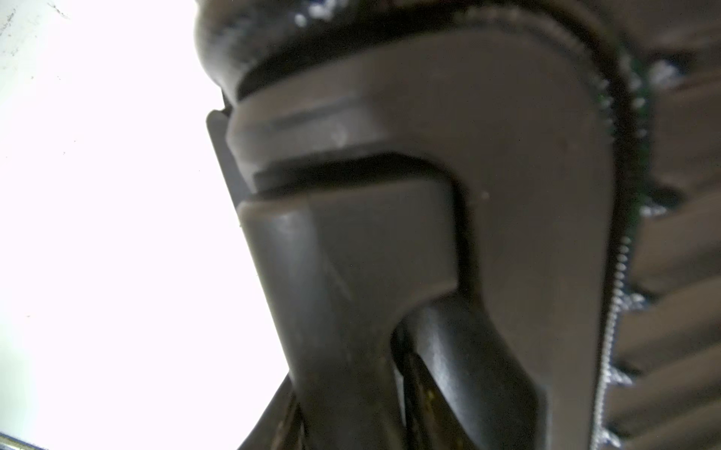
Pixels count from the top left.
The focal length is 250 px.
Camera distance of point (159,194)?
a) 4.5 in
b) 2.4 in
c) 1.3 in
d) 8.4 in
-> d
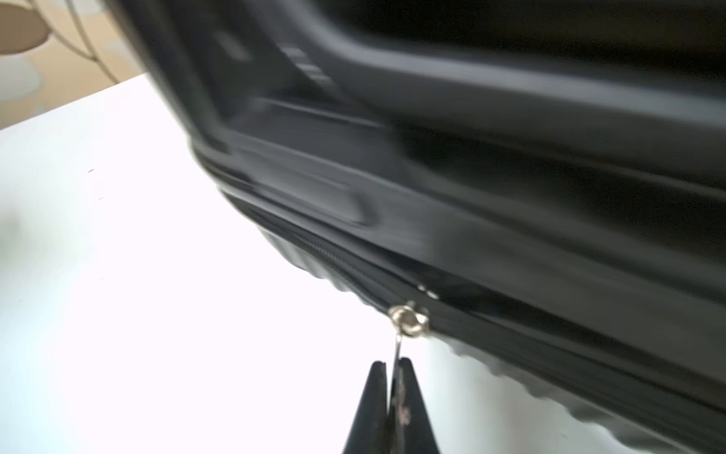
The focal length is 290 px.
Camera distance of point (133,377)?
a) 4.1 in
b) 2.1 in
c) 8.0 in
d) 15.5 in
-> c
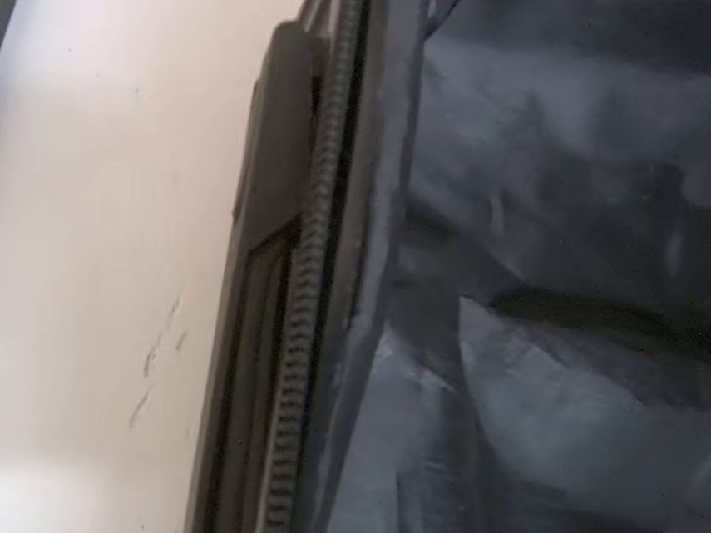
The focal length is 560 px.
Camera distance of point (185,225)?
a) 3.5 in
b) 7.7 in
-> b
